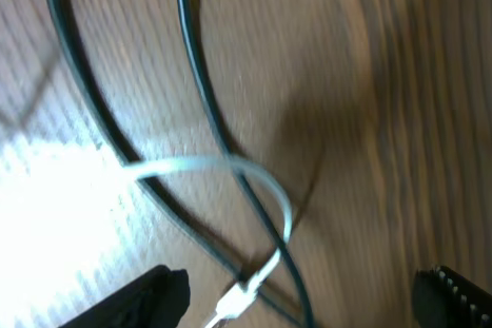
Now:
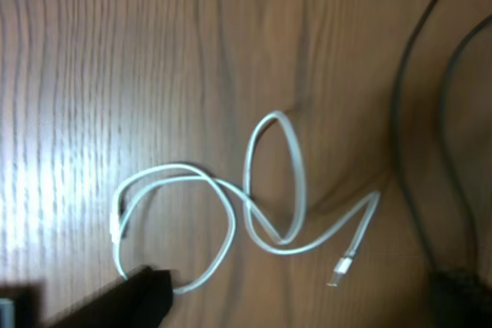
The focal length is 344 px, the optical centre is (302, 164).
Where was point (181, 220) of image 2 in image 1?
out of view
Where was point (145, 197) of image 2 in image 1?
out of view
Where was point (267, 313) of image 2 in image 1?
out of view
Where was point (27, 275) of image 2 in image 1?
out of view
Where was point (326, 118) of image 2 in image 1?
out of view
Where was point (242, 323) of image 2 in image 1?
out of view
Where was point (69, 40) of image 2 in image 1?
out of view
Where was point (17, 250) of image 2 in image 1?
out of view
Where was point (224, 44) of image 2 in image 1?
out of view
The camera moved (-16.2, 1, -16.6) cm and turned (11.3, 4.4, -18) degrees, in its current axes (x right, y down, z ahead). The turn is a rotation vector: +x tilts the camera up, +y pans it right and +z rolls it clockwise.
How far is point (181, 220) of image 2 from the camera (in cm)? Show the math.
In image 1: out of view, so can't triangulate
Depth ≈ 27.7 cm
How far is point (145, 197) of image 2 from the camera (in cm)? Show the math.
In image 1: out of view, so can't triangulate
Depth ≈ 27.0 cm
